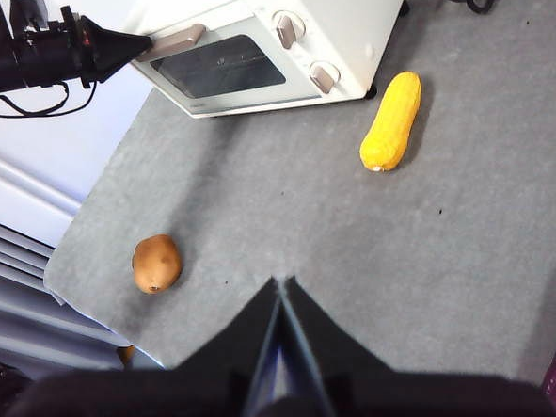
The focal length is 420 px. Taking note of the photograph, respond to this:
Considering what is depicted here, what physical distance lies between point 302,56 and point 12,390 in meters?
0.533

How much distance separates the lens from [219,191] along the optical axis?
64.1 cm

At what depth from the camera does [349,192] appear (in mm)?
489

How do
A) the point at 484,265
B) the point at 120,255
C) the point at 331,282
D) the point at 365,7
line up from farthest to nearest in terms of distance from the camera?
1. the point at 120,255
2. the point at 365,7
3. the point at 331,282
4. the point at 484,265

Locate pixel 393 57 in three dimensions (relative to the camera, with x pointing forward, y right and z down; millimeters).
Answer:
(550, 151, -196)

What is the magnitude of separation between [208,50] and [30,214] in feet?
3.866

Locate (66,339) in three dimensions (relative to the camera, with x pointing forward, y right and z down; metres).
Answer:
(1.565, -0.767, 0.475)

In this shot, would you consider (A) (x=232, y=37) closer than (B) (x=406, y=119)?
No

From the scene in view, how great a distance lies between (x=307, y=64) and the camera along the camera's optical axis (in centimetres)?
48.6

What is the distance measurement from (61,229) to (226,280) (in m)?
1.202

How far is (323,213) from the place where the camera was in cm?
49.8

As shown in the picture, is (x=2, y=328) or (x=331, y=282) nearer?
(x=331, y=282)

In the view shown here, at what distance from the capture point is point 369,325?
0.399 m

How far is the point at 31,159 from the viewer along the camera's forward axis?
139.0 centimetres

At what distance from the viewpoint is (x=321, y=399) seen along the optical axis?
7.7 centimetres

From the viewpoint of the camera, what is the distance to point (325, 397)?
0.073m

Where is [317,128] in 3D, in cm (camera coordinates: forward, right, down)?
(57.5, 5.4, -10.9)

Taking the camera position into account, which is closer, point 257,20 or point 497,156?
point 497,156

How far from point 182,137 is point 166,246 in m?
0.269

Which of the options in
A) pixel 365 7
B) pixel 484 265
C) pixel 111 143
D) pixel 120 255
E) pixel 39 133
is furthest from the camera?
pixel 111 143

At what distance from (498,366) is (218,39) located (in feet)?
1.468

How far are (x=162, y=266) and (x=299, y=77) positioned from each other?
303 mm

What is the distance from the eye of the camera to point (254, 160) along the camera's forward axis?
24.61 inches
